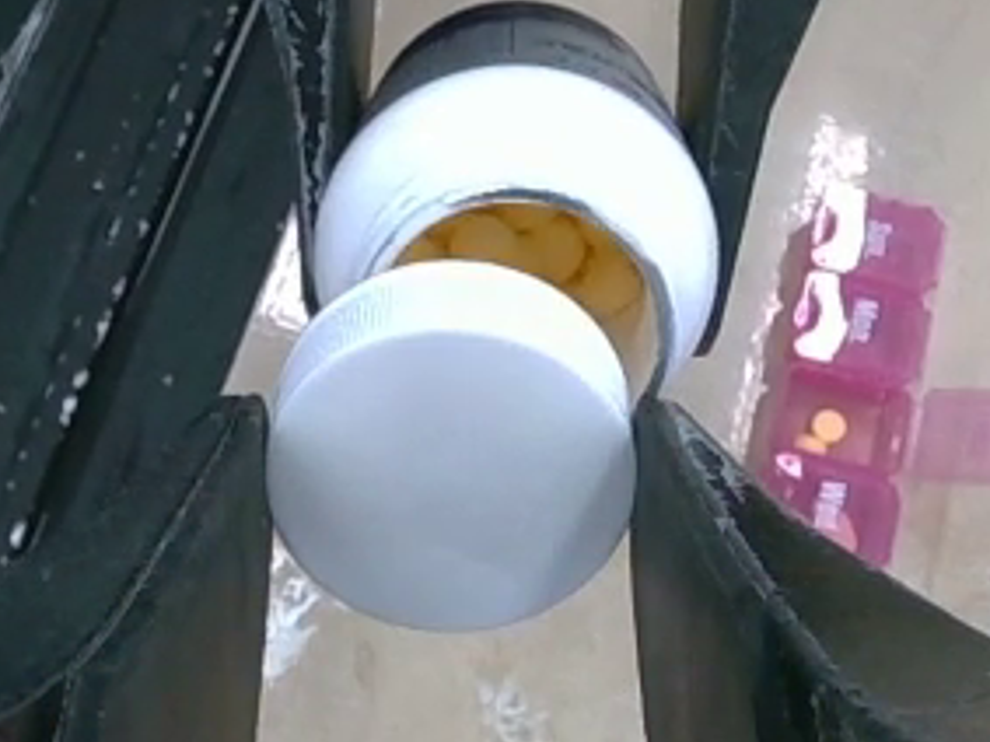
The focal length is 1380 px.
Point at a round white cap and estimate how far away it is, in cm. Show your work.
Pixel: (453, 439)
Opposite edges: (453, 264), (453, 628)
Size in the image = 628 − 264 = 364 px
Physical size ≈ 4.0 cm
Depth = focal length × physical size / size in the image = 1380 × 4.0 / 364 = 15.2 cm
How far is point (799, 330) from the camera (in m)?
0.424
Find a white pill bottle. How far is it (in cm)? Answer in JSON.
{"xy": [515, 271], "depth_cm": 14.4}
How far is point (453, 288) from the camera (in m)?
0.139
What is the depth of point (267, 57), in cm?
46.3
